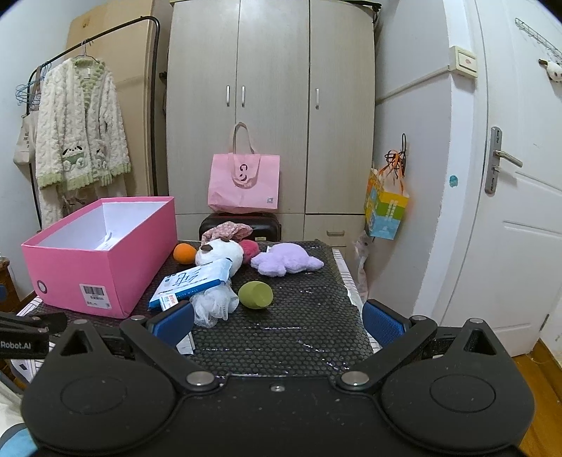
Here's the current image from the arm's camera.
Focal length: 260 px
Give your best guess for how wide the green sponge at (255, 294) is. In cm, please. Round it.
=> 5 cm
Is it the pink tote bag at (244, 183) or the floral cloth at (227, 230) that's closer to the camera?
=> the floral cloth
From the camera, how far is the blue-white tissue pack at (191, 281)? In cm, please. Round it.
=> 36 cm
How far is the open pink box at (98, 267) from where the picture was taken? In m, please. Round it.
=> 0.28 m
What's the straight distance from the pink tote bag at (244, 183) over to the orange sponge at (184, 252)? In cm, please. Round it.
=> 72 cm
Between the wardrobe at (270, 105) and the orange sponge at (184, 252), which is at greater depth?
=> the wardrobe
